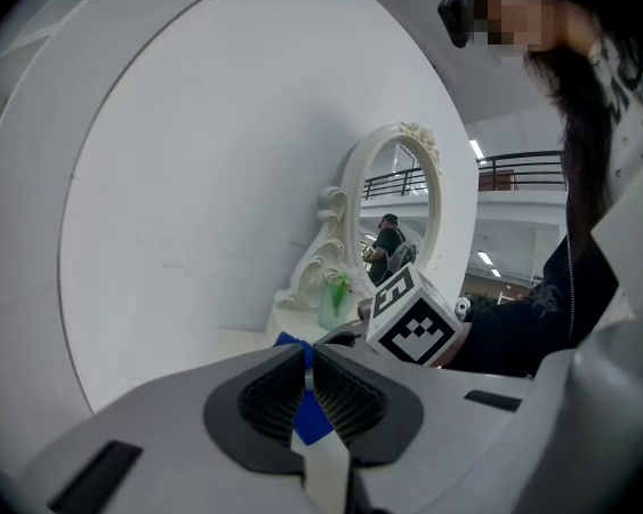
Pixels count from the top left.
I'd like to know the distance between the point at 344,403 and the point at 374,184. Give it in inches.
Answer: I'd say 22.3in.
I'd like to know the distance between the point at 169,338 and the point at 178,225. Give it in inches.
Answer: I'd say 11.6in.
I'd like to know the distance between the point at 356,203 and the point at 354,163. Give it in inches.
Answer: I'd say 4.5in.
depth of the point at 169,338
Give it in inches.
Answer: That's 13.1in.
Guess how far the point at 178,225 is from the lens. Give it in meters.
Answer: Around 0.322m.
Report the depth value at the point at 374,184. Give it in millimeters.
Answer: Roughly 520mm.
